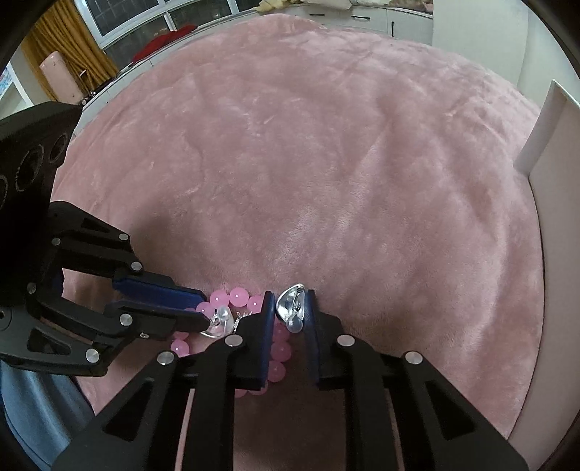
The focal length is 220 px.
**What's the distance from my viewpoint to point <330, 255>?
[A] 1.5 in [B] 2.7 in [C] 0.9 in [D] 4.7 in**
D

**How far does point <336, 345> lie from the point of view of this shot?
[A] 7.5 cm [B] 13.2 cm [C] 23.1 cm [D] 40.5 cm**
A

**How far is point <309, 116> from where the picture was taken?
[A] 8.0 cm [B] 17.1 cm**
B

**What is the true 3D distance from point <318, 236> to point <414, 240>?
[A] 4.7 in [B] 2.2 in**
B

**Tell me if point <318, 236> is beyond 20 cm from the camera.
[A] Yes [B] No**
B

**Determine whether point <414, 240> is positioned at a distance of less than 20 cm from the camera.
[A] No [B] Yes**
B

